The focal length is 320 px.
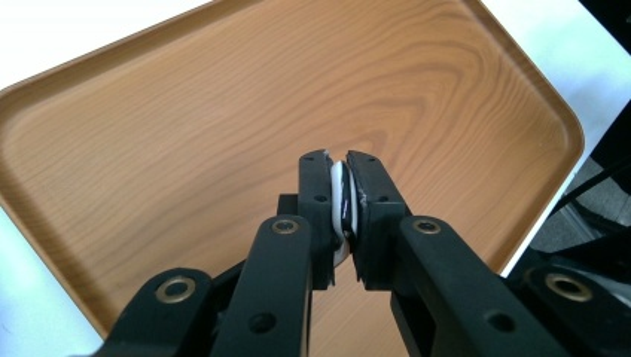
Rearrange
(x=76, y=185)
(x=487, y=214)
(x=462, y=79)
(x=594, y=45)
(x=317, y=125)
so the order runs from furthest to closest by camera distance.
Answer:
1. (x=594, y=45)
2. (x=462, y=79)
3. (x=487, y=214)
4. (x=317, y=125)
5. (x=76, y=185)

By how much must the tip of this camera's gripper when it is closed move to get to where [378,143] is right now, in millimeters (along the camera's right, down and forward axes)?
(36, -28, 123)

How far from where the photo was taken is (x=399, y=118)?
24.7 centimetres

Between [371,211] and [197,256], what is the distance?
12.8 centimetres

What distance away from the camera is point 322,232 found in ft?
0.281

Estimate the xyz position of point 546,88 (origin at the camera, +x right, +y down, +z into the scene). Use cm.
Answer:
(22.0, -8.6, 30.5)

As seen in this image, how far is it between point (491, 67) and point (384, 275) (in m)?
0.287

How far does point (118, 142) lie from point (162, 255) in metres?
0.068

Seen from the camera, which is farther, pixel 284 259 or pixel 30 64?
pixel 30 64

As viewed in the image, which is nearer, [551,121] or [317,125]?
[317,125]

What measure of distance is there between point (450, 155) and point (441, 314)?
0.715 ft

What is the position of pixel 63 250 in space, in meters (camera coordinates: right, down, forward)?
(-0.124, 0.035, 0.157)

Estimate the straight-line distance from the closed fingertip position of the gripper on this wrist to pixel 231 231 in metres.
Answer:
0.099

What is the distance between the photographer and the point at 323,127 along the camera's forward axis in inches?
8.81

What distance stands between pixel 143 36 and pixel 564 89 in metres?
0.382

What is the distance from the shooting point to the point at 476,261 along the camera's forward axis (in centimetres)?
6.3

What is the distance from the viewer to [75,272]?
15.5 centimetres

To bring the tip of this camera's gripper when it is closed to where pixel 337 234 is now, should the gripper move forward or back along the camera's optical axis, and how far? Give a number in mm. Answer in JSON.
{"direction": "back", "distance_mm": 23}

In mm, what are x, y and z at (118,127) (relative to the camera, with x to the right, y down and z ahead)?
(-112, -29, 182)

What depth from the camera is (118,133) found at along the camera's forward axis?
181 mm

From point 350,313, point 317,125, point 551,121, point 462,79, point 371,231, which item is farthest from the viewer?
point 551,121

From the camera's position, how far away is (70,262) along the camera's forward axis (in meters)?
0.156

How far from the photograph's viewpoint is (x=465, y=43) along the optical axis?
0.295m

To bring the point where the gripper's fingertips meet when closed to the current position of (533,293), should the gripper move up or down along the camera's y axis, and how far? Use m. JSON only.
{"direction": "down", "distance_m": 0.019}

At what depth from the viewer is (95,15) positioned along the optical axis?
0.200 metres

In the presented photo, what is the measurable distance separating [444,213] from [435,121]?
0.244 feet

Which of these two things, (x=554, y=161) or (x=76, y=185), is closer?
(x=76, y=185)
